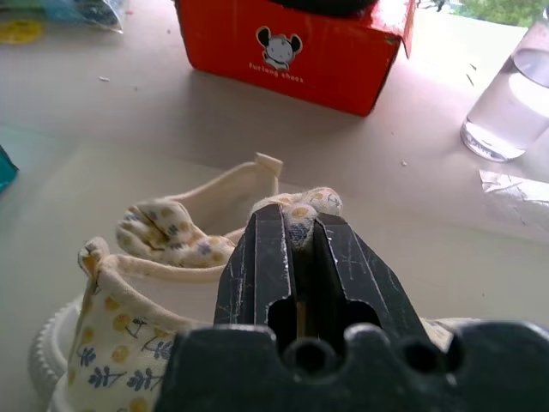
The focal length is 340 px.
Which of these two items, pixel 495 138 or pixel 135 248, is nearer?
pixel 135 248

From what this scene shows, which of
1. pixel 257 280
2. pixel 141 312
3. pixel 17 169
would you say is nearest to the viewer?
pixel 257 280

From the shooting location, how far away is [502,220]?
0.270 meters

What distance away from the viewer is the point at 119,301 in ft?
0.405

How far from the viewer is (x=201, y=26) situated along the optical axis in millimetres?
309

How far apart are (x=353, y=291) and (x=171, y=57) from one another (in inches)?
13.11

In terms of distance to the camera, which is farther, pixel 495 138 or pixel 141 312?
pixel 495 138

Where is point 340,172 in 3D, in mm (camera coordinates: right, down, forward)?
(57, -27, 278)

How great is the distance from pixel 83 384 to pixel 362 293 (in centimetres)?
11.2

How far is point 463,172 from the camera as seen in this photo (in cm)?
29.4

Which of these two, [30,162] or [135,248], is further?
[30,162]

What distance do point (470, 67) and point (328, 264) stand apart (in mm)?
426

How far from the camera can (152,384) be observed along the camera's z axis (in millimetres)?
119

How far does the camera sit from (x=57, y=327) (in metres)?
0.174

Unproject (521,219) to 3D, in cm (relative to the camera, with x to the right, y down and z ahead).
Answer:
(20.4, 1.2, 27.3)

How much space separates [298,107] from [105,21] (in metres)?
0.231

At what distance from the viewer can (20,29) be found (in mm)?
336

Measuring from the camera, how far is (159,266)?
0.462ft

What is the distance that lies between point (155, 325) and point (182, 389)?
82mm

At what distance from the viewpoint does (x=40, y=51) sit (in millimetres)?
321

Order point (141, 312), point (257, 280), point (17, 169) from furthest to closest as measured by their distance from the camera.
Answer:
1. point (17, 169)
2. point (141, 312)
3. point (257, 280)

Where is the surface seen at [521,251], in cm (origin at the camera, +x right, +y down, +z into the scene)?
(19.1, 3.6, 25.5)

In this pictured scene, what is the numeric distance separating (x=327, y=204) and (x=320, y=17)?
23.2 centimetres
